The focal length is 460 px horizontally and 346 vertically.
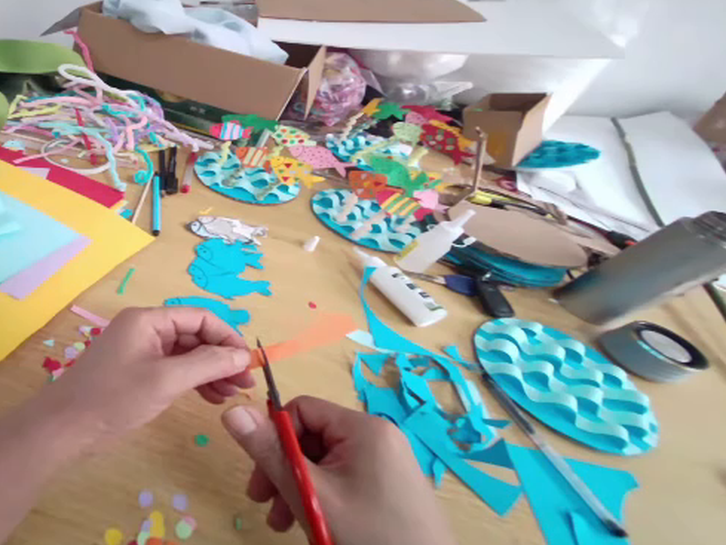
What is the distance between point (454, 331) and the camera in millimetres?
552

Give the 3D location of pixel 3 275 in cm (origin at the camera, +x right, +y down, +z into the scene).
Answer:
(-27.7, 1.7, 31.8)

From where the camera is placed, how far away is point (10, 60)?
42.8cm

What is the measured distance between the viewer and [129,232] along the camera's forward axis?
42.2 centimetres

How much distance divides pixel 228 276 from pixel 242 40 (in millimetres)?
410

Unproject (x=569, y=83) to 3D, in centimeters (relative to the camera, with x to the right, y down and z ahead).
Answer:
(36.1, -45.6, 97.9)

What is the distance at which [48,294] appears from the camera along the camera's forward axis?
0.33 m

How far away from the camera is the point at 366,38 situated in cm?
64.7

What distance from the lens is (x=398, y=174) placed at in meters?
0.64

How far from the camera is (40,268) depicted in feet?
1.11

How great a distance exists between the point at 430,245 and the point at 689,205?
62.3 cm

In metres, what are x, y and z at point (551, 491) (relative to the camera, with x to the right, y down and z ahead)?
(0.111, 0.192, 0.461)

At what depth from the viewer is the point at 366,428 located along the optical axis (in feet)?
0.89

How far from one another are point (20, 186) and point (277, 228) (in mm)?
294

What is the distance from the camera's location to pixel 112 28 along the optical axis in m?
0.47

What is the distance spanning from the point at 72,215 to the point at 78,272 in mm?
82
